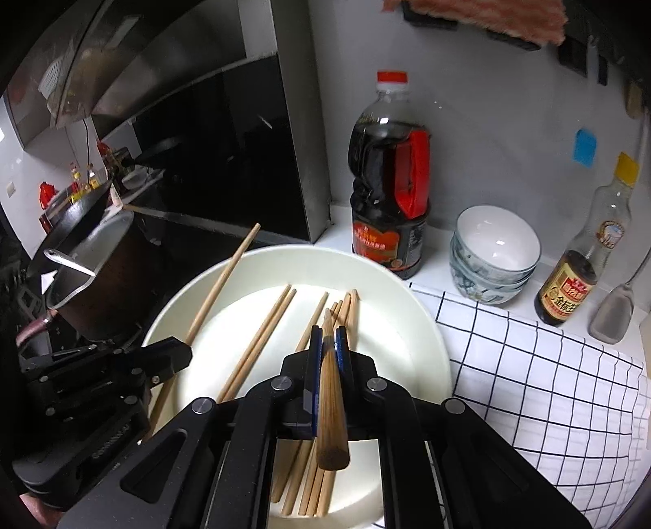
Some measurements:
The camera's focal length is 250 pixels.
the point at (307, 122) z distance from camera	29 centimetres
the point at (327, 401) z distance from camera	7 centimetres
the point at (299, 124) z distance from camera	27 centimetres
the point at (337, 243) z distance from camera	40 centimetres
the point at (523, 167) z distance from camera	22 centimetres
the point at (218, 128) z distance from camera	30 centimetres
